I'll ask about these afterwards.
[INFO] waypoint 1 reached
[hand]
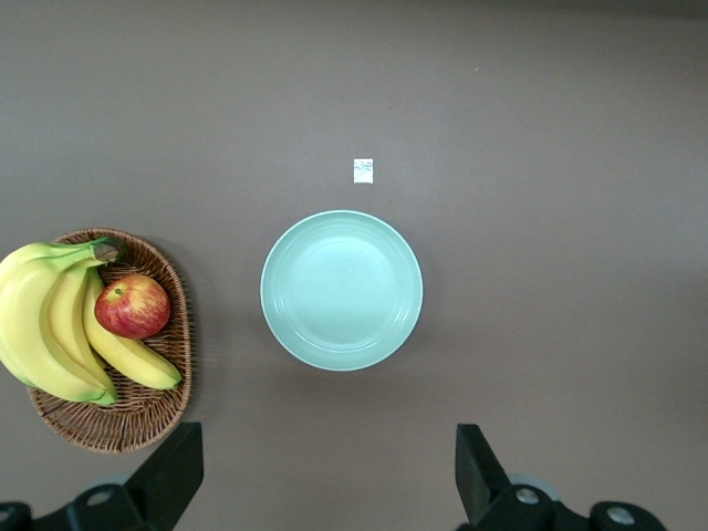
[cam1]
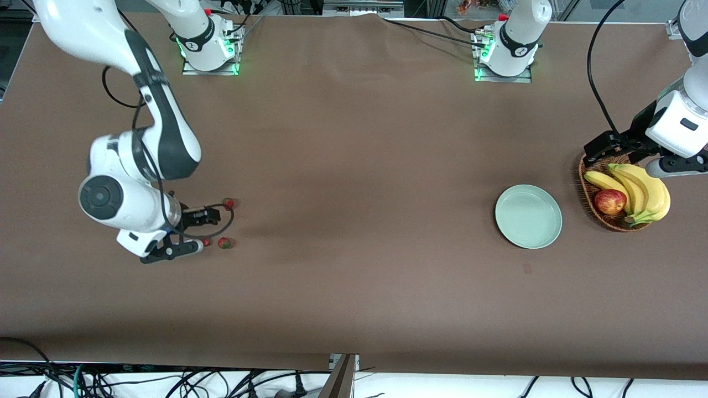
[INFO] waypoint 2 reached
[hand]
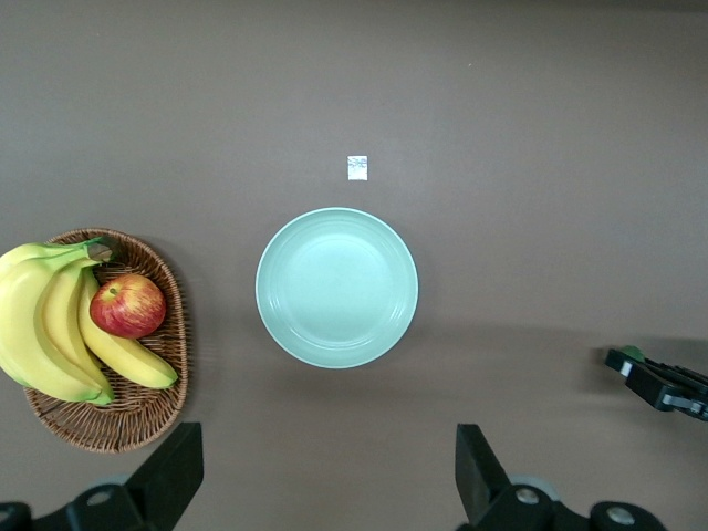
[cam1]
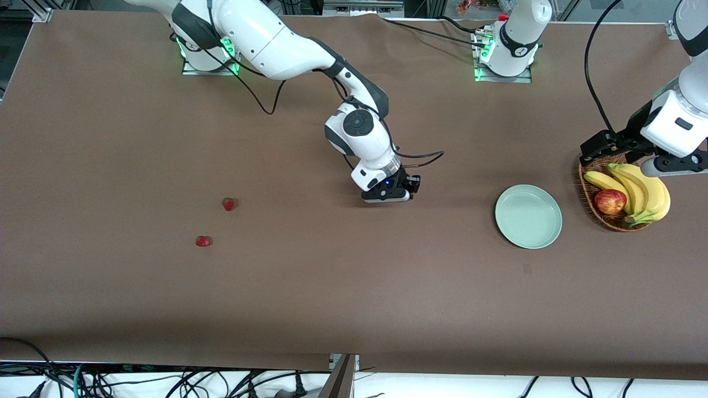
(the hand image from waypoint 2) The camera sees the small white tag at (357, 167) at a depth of 53.5 cm.
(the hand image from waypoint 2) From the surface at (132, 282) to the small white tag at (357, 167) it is 30.1 cm.
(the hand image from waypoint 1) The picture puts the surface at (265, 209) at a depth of 54.1 cm.
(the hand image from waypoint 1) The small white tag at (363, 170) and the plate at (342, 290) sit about 15.2 cm from each other.
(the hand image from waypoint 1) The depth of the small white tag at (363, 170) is 53.6 cm.
